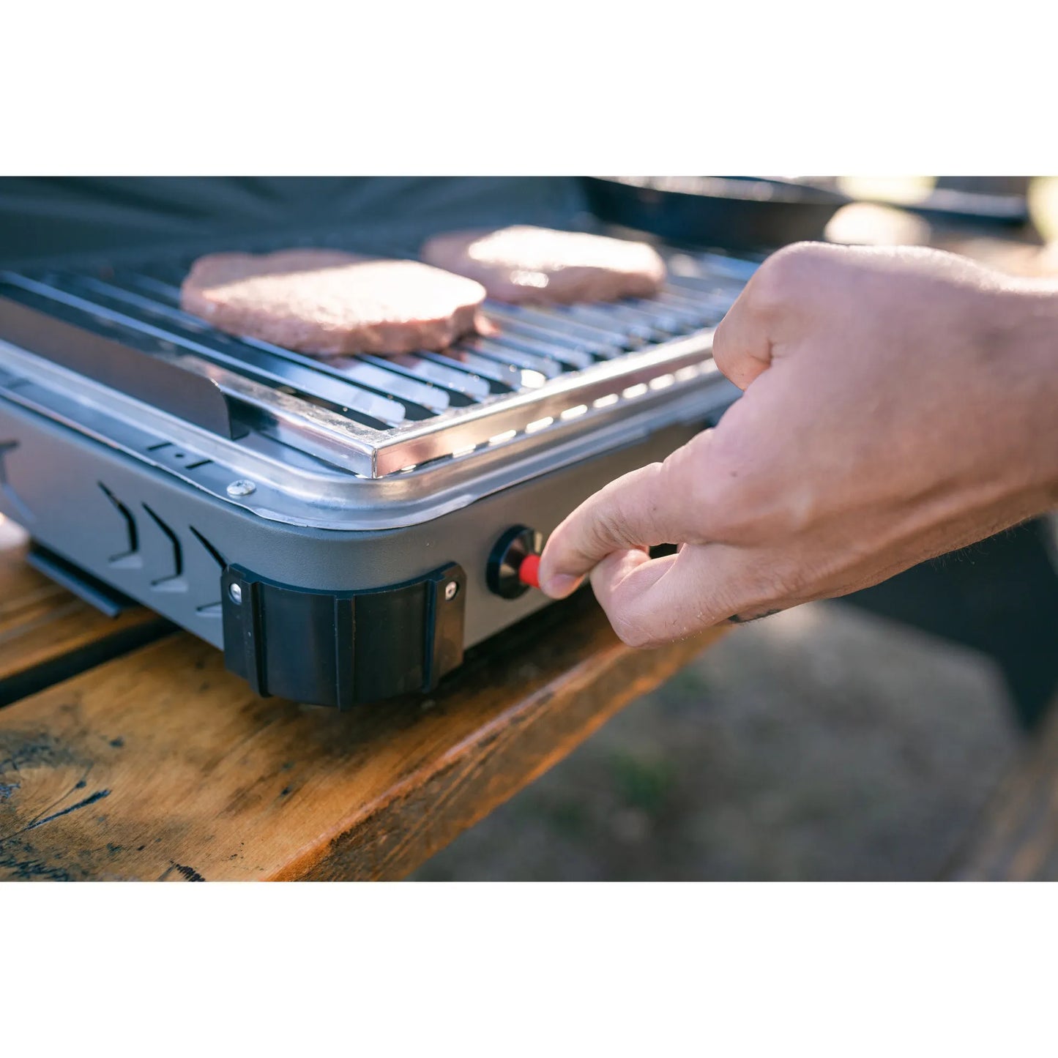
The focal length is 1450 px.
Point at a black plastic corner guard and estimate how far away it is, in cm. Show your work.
Location: (344, 637)
Endpoints: (225, 639), (463, 635)
Apparent size = √((463 − 225)² + (639 − 635)²) = 238 px
Physical size ≈ 7.2 cm
Distance = focal length × physical size ÷ apparent size = 1450 × 7.2 ÷ 238 = 43.9 cm
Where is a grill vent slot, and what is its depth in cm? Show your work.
Location: (220, 566)
Endpoints: (194, 526), (214, 616)
Apparent size = √((214 − 194)² + (616 − 526)²) = 92 px
Physical size ≈ 2.9 cm
Distance = focal length × physical size ÷ apparent size = 1450 × 2.9 ÷ 92 = 45.7 cm
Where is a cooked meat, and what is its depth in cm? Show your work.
Location: (332, 301)
Endpoints: (180, 290), (476, 311)
Apparent size = √((476 − 180)² + (311 − 290)²) = 297 px
Physical size ≈ 10.5 cm
Distance = focal length × physical size ÷ apparent size = 1450 × 10.5 ÷ 297 = 51.3 cm
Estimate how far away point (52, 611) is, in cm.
52.6
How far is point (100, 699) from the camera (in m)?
0.489
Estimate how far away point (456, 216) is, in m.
0.738
